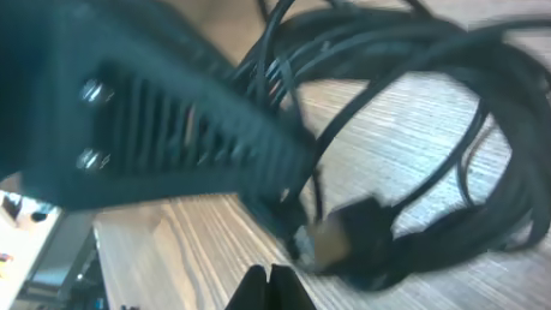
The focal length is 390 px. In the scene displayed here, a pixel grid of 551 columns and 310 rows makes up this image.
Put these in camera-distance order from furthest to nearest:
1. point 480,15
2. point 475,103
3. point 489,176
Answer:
point 480,15 > point 475,103 > point 489,176

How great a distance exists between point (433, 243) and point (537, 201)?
3.1 centimetres

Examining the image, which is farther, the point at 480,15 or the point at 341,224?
the point at 480,15

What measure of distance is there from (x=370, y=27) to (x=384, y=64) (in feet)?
0.036

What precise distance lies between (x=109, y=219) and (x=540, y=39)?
76.6cm

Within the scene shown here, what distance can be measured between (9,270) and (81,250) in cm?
33.0

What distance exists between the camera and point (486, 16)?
0.955ft

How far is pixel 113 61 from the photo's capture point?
0.330 ft

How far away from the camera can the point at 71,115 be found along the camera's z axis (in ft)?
0.345

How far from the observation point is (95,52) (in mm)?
99

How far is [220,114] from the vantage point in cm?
10.6

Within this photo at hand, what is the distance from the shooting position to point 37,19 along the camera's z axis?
95mm

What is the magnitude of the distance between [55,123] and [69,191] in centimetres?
2.1

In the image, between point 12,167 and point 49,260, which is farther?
point 49,260

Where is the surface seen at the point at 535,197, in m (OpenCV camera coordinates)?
(0.074, 0.012, 0.110)

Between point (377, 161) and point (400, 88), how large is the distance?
0.067 meters

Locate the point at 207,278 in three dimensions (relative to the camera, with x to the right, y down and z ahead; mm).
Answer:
(-77, 138, 442)

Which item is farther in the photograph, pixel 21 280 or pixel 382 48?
pixel 21 280

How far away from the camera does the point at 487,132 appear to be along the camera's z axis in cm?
25.7

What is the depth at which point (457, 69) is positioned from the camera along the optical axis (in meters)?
0.104

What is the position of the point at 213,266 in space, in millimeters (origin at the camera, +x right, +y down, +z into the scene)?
(-70, 125, 442)

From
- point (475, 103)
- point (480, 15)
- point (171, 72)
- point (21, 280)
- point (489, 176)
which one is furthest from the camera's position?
point (21, 280)

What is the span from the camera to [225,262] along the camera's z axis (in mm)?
426
